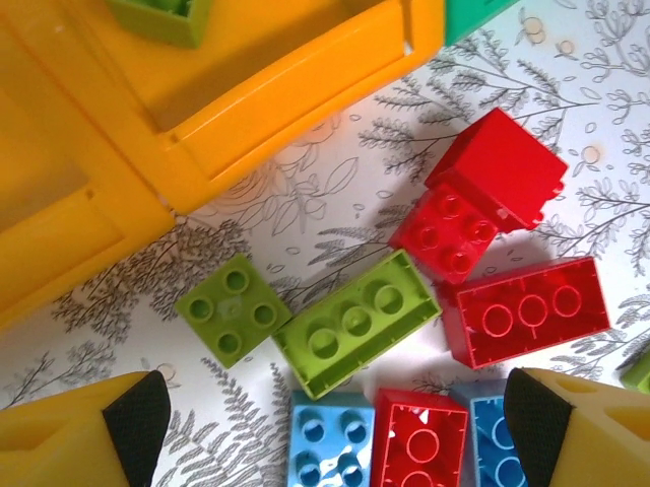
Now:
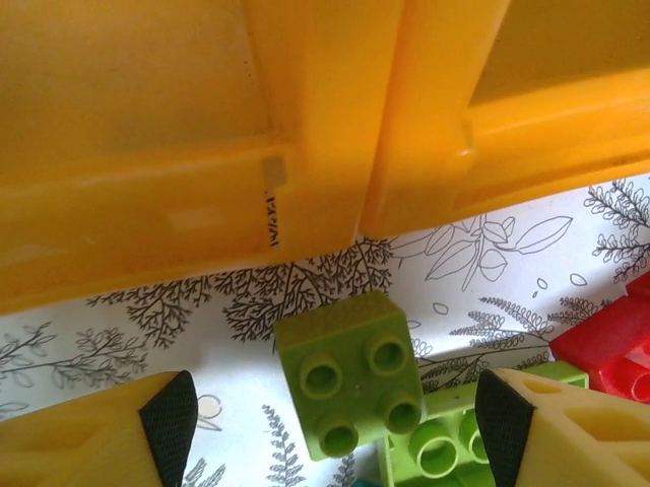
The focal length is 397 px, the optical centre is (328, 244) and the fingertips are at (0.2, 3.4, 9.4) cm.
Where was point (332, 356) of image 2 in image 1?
[203, 293]
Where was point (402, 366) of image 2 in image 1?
[247, 285]
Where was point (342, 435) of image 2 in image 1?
[233, 341]
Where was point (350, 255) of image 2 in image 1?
[216, 239]
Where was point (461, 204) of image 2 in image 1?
[213, 176]
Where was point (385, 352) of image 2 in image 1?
[236, 281]
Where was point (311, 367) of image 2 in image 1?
[190, 303]
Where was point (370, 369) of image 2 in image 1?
[227, 292]
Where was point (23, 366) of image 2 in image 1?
[42, 385]
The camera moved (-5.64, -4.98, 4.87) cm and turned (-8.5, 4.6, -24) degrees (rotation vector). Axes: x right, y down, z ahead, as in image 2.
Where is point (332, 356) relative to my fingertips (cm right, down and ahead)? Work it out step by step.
Same point in image 1: (203, 293)
Lens distortion: small
Without the rotation = (203, 293) rotated by (8.5, -4.6, 24) degrees = (170, 173)
Shift in y = 173 - 356 = -183 px
Pixels from centre = 173 - 244 = -71 px
Depth = (focal length * move down - pixels from centre * move ahead) / shift = (397 * (-4.98) - (-71) * 4.87) / (-183) = (-1977.06 - (-345.77)) / (-183) = -1631.29 / (-183) = 8.9 cm
Right of the camera = (x - centre x) * depth / focal length = (332 - 328) * 8.9 / 397 = 0.1 cm
Down from the camera = (y - centre y) * depth / focal length = (356 - 244) * 8.9 / 397 = 2.5 cm
Offset = (right, down, depth) - fingertips = (0.1, 2.5, 8.9) - (0.2, 3.4, 9.4) = (-0.1, -0.9, -0.5) cm
Between the fingers? maybe
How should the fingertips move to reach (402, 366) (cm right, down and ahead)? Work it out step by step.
Same point in image 1: (247, 285)
Lens distortion: small
Without the rotation = (247, 285) rotated by (8.5, -4.6, 24) degrees = (216, 184)
Shift in x = 216 - 402 = -186 px
Pixels from centre = 216 - 328 = -112 px
Depth = (focal length * move right - pixels from centre * move ahead) / shift = (397 * (-5.64) - (-112) * 4.87) / (-186) = (-2239.08 - (-545.44)) / (-186) = -1693.64 / (-186) = 9.1 cm
Right of the camera = (x - centre x) * depth / focal length = (402 - 328) * 9.1 / 397 = 1.7 cm
Down from the camera = (y - centre y) * depth / focal length = (366 - 244) * 9.1 / 397 = 2.8 cm
Offset = (right, down, depth) - fingertips = (1.7, 2.8, 9.1) - (0.2, 3.4, 9.4) = (1.5, -0.6, -0.3) cm
Between the fingers? yes
